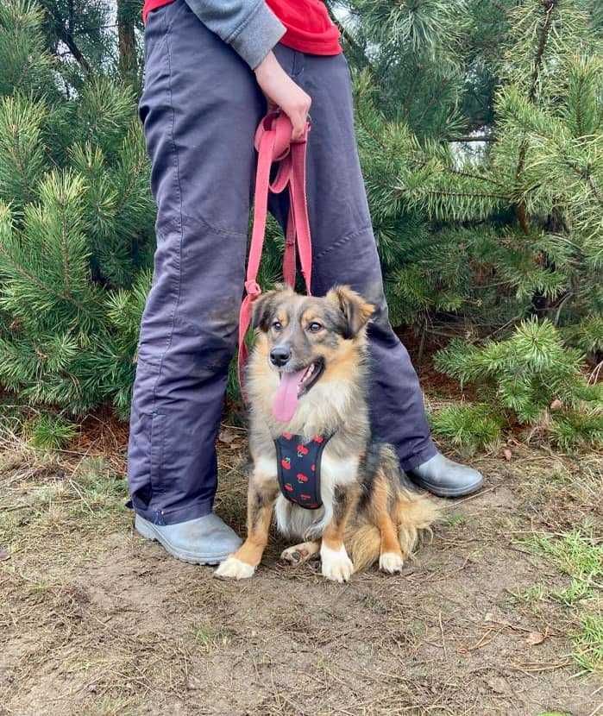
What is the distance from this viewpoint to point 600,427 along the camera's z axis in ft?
10.6

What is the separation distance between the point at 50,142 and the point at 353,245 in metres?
1.72

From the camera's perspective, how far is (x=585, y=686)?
1745 millimetres

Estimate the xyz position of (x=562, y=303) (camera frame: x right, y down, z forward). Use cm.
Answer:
(150, -31, 370)

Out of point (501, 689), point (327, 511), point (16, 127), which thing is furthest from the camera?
point (16, 127)

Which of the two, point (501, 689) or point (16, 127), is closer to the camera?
point (501, 689)

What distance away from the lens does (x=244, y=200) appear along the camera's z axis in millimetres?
2305

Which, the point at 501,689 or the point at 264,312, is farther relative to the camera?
the point at 264,312

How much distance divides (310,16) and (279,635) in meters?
2.13

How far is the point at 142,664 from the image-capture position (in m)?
1.81

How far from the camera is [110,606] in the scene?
6.81 feet

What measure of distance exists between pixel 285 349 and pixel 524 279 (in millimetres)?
1726

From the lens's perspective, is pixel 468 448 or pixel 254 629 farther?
pixel 468 448

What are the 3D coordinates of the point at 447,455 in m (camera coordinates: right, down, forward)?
(0.74, 0.49, 3.29)

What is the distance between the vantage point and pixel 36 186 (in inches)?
122

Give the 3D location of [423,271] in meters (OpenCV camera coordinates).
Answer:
(0.71, -0.50, 3.71)

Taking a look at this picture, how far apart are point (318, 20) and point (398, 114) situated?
1302 mm

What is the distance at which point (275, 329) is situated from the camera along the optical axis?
2.46m

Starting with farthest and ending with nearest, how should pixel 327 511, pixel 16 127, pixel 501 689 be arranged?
pixel 16 127
pixel 327 511
pixel 501 689

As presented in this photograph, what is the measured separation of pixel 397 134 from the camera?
10.7ft

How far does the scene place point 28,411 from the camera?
340 centimetres

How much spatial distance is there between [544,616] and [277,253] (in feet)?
7.10

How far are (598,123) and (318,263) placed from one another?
1272mm
